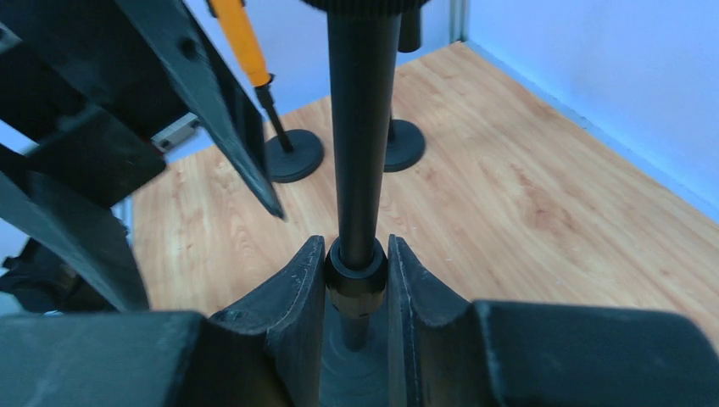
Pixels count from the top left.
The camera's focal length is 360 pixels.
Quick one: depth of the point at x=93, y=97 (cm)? 16.1 cm
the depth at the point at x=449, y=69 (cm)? 69.9 cm
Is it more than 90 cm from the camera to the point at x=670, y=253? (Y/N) N
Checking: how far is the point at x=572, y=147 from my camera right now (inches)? 20.9 in
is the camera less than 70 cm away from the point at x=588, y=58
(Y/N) Y
